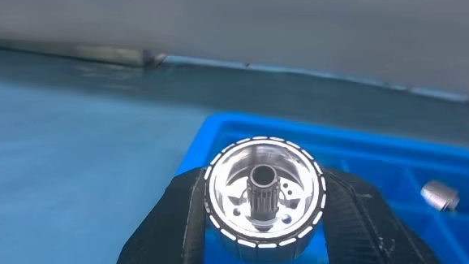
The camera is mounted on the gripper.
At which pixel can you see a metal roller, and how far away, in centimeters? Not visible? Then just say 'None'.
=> (264,200), 8.6 cm
